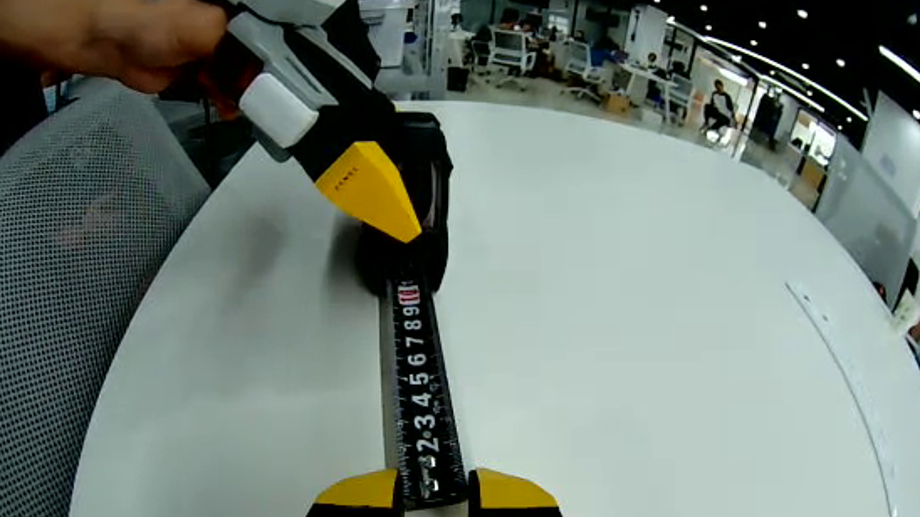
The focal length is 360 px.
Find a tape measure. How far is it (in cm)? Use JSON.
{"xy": [427, 438], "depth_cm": 12.3}
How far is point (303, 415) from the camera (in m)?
0.14
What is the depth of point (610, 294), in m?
0.20
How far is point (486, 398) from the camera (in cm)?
15.2
